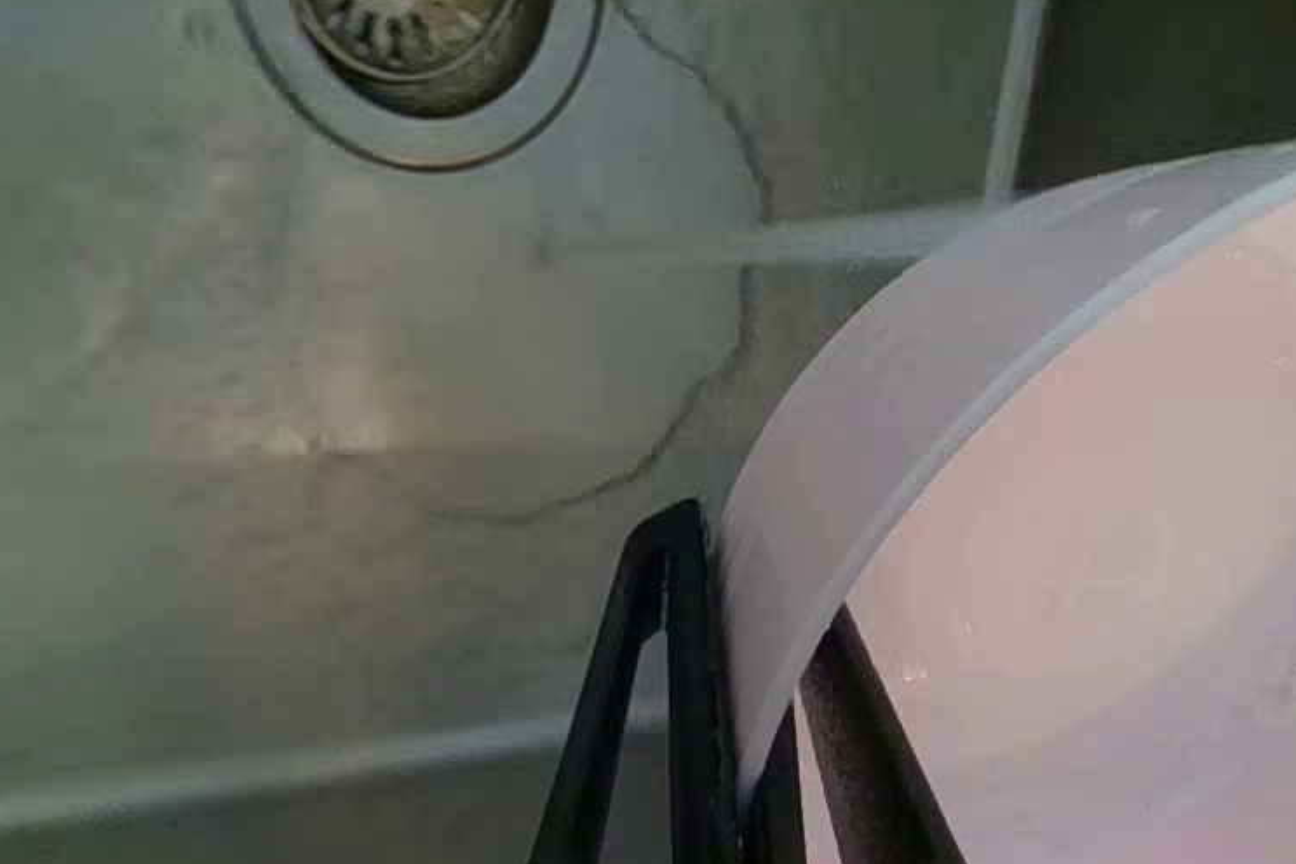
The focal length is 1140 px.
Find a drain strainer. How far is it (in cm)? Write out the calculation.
Pixel: (420, 14)
Opposite edges: (307, 36), (540, 36)
Size in pixels = 540 - 307 = 233 px
Real size ≈ 7.4 cm
Depth = focal length * real size / size in pixels = 1140 * 7.4 / 233 = 36.2 cm
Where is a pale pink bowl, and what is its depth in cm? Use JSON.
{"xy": [1241, 650], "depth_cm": 18.4}
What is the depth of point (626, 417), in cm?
43.4
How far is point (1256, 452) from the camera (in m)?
0.166
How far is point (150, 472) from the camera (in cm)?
36.6
